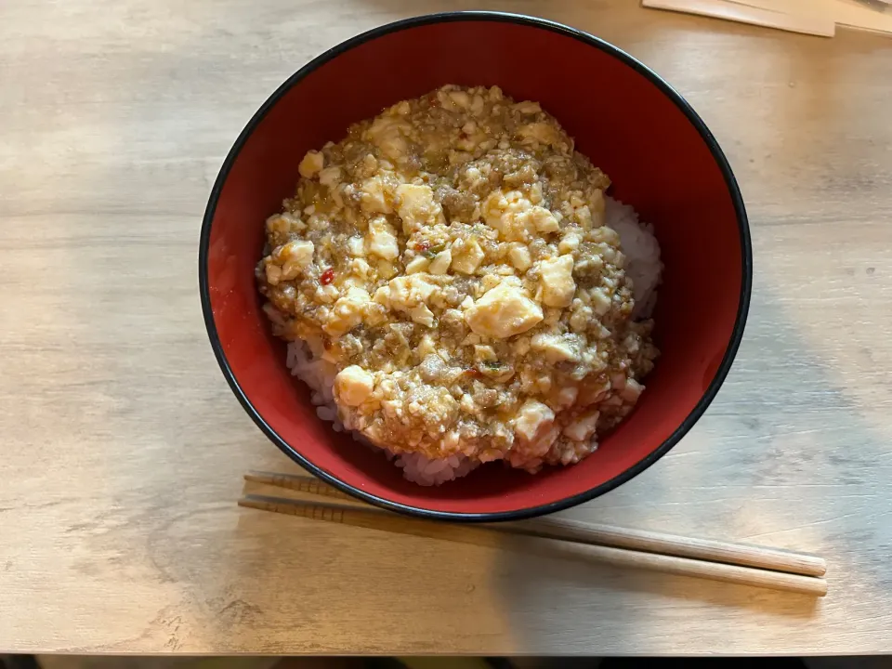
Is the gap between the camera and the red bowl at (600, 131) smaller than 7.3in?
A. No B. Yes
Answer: A. No
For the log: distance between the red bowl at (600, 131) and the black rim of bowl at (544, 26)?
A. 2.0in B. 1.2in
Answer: A. 2.0in
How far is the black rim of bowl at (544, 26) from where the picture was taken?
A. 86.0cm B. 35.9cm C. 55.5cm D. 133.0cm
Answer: B. 35.9cm
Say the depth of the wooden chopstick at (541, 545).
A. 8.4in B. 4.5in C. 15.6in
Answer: C. 15.6in
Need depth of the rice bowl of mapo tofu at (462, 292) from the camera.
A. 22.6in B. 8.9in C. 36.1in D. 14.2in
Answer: D. 14.2in
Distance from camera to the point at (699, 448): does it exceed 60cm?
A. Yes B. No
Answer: B. No
